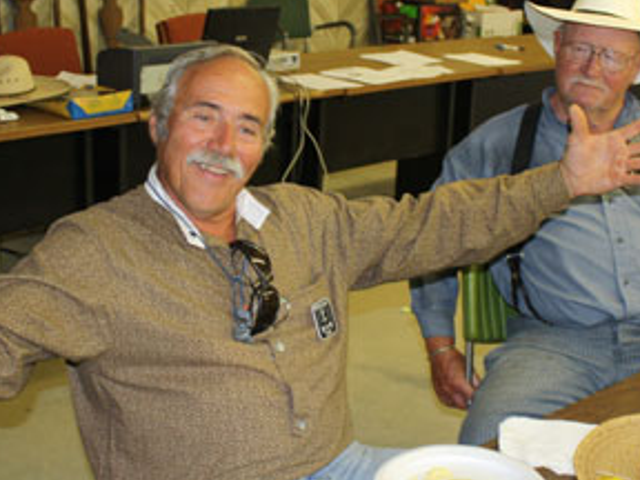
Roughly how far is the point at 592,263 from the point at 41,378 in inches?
80.0

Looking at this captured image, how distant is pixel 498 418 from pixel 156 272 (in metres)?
0.84

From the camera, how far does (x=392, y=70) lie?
5239 millimetres

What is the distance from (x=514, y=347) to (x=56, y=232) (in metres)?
1.12

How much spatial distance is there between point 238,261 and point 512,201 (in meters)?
0.56

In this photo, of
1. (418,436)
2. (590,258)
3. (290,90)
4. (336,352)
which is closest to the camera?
(336,352)

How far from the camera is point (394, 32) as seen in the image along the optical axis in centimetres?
774

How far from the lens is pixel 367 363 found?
13.1 ft

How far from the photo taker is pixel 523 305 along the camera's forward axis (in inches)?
103

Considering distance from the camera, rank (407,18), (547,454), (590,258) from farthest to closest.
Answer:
(407,18)
(590,258)
(547,454)

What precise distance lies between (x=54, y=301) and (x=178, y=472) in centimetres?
35

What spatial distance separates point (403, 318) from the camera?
14.5 feet

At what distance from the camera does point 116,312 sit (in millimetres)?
1762

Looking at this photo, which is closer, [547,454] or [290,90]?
[547,454]

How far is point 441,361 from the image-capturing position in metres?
2.53

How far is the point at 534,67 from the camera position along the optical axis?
568 centimetres

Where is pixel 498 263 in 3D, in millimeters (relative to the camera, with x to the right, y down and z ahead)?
(422, 55, 2604)

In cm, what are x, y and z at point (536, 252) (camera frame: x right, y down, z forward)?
(50, 3, 257)

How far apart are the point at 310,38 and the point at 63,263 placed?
6.21m

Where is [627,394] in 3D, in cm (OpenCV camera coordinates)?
(53, 27, 190)

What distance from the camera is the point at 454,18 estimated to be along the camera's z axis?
7.64m

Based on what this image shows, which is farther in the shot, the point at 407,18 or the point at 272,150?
the point at 407,18

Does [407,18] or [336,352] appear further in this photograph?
[407,18]
